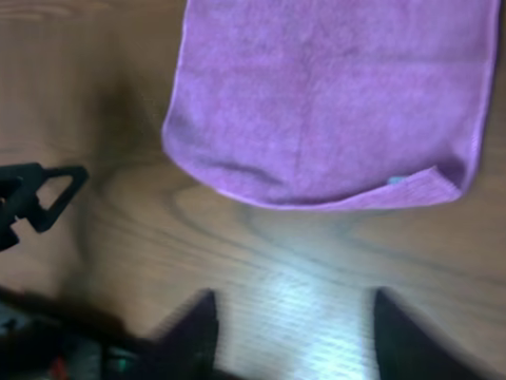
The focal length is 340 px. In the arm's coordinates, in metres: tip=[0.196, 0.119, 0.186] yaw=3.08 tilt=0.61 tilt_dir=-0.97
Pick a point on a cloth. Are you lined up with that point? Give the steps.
Cloth: at (326, 119)
Going straight down, the gripper lands at: (389, 241)
Offset right in the image ≈ -0.051 m
Offset up in the image ≈ 0.103 m
Image right, in the arm's axes = (cos(yaw), sin(yaw)) = (cos(3.08), sin(3.08)) = (-0.998, 0.062)
Image up, in the arm's axes = (-sin(yaw), cos(yaw)) = (-0.062, -0.998)
Move = offset right * image right + offset up * image up = -0.051 * (-0.998, 0.062) + 0.103 * (-0.062, -0.998) = (0.045, -0.106) m
Target = tip + move = (0.196, 0.119) + (0.045, -0.106) = (0.241, 0.013) m
Distance to move = sqrt(0.045^2 + (-0.106)^2) = 0.115 m
Lined up (within 0.02 m)? 0.115 >= 0.02, so no
